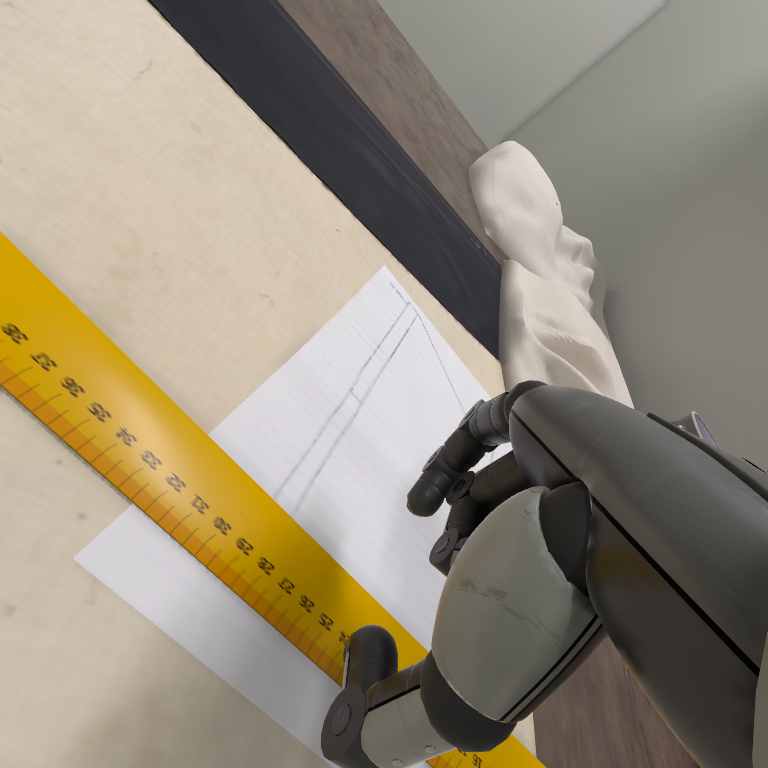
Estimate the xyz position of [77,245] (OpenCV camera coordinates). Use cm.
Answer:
(-10.4, -4.7, 15.5)

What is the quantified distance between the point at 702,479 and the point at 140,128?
0.786ft

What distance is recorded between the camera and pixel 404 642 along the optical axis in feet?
0.59

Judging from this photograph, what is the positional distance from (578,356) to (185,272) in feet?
1.24

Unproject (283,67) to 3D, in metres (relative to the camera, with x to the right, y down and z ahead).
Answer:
(-0.074, -0.232, 0.335)

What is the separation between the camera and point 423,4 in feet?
4.81

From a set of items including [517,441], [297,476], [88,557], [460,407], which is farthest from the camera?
[460,407]

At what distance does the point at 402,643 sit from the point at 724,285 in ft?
2.68

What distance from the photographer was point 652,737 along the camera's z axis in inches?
12.03

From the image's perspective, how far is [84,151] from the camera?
0.570 ft

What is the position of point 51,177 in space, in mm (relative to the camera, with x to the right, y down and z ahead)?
(-116, -72, 159)

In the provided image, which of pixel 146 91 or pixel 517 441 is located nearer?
pixel 517 441

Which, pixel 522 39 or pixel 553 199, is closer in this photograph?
pixel 553 199

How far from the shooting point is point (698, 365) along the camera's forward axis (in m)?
0.69

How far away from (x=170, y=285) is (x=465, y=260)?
32.3 cm

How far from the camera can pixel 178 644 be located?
0.413 feet

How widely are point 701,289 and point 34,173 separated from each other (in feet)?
2.92

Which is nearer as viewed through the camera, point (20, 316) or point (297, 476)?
point (20, 316)

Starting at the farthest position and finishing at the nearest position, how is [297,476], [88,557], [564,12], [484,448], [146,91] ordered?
[564,12] > [146,91] > [297,476] > [484,448] > [88,557]

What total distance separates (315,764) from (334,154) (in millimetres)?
343

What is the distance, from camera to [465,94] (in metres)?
1.64

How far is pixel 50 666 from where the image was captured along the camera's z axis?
0.10 m

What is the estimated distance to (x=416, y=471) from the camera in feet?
0.77
